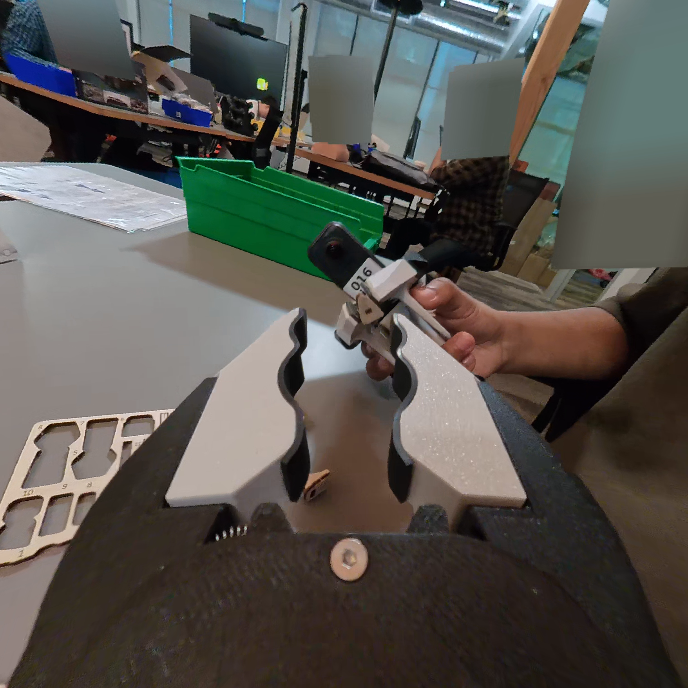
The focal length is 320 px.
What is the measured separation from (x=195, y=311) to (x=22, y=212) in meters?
0.305

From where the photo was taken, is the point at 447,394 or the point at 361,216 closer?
the point at 447,394

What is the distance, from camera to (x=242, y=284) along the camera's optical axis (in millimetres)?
409

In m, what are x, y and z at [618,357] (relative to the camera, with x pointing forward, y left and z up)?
(0.311, -0.281, -0.014)

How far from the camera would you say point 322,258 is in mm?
297

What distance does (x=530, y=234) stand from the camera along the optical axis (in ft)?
12.548

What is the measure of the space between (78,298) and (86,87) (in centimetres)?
238.1

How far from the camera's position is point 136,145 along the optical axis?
8.656 ft

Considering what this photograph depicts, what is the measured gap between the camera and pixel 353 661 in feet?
0.133

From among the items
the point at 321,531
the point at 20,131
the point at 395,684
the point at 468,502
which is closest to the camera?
the point at 395,684

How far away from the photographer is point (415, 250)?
3418mm

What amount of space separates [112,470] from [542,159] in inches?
247.93

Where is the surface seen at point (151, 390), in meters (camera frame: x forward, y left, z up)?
(0.233, 0.138, -0.034)

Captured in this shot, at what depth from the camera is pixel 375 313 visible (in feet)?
0.515

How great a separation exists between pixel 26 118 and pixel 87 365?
2.697 m

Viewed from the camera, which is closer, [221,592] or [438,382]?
[221,592]

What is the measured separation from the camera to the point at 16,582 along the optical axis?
0.135 m

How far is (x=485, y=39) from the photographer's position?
14.338ft

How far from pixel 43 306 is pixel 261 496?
0.326m

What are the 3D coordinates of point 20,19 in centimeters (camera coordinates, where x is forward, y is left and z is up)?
(192.0, 188.1, 190.0)

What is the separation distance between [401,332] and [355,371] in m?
0.202

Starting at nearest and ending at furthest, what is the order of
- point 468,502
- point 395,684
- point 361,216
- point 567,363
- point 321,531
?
point 395,684, point 468,502, point 321,531, point 567,363, point 361,216

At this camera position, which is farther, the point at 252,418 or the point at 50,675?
the point at 252,418
